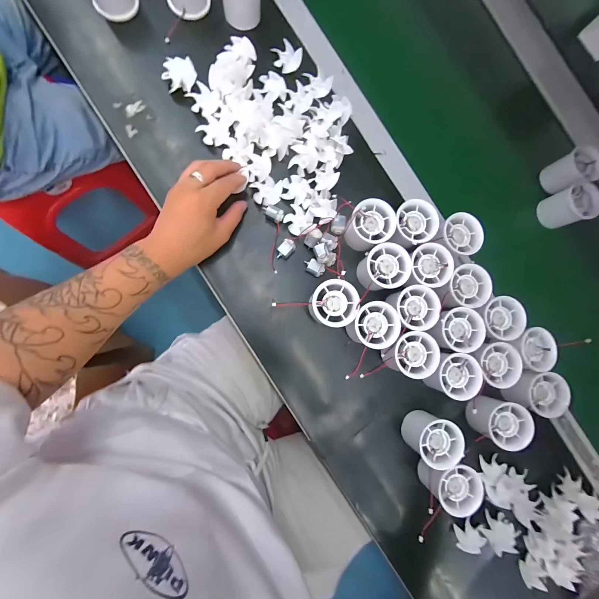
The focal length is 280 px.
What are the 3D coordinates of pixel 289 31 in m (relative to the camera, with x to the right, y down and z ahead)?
(-0.014, -0.393, 0.415)

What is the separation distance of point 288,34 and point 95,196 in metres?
0.862

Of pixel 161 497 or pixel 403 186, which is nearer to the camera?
pixel 161 497

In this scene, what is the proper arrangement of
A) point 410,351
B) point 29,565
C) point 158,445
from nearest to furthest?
point 29,565
point 158,445
point 410,351

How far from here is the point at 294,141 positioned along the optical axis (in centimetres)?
38.5

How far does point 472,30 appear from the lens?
0.496 m

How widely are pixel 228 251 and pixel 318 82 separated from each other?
27.6cm

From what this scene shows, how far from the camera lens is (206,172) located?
0.327m

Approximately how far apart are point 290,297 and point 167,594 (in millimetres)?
293

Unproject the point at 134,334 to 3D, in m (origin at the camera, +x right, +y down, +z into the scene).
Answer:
(-0.553, 0.118, 0.947)

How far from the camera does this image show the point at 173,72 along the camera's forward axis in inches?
14.50

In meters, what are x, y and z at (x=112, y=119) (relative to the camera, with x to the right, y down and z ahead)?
(-0.244, -0.236, 0.369)

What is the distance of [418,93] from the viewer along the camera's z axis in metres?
0.588

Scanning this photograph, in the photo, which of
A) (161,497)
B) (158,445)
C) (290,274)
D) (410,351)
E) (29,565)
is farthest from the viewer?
(290,274)

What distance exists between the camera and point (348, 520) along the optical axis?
0.460 metres

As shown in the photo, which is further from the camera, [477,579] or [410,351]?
[477,579]

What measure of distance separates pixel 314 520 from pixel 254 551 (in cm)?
23.7

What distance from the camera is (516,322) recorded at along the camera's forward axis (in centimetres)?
37.1

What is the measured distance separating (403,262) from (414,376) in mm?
141

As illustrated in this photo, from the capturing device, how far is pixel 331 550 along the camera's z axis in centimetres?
43.4

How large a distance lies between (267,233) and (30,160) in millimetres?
489

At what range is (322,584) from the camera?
409 mm

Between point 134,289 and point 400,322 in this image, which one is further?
point 400,322
